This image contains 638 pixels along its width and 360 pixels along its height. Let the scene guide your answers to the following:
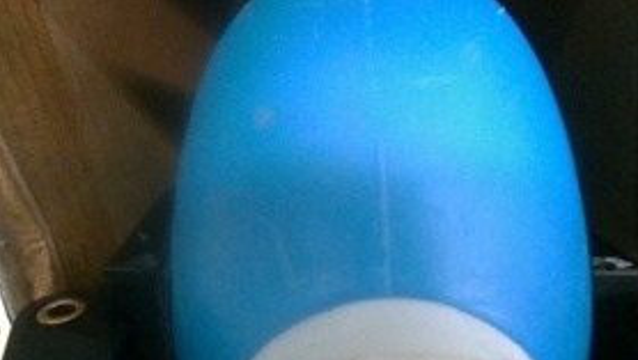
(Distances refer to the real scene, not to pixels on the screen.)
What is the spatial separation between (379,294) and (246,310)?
0.018 meters

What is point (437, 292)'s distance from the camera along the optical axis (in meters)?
0.065

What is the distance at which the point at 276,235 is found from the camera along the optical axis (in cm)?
6.7

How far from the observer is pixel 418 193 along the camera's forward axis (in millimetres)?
66

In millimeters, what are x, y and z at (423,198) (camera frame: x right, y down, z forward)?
(14, 2, 66)

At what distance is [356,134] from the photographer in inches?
2.63

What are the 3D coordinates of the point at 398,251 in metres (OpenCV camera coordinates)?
(0.010, 0.009, 0.065)

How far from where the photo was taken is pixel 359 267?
2.57 inches

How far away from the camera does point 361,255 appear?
6.5 centimetres

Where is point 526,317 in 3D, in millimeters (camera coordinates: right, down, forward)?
(28, 19, 67)

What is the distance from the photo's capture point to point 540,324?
0.068 m

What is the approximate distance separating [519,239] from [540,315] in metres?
0.011

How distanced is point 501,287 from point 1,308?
0.296 metres

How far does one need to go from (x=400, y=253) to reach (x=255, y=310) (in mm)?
21

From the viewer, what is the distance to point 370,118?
0.221 ft

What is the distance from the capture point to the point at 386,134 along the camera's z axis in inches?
2.64
